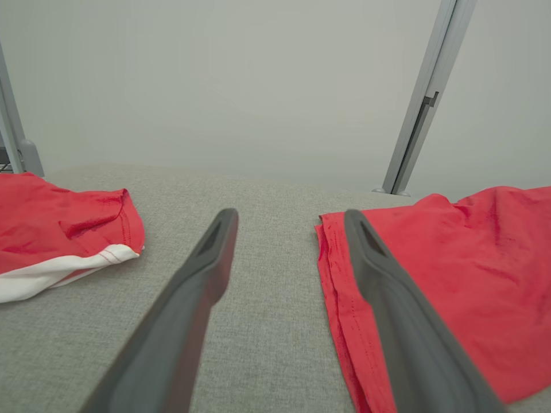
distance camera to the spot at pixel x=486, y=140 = 26 inches.
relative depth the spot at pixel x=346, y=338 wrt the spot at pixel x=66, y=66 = -19 inches.
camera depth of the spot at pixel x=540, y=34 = 21 inches.
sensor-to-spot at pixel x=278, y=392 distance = 7 inches.
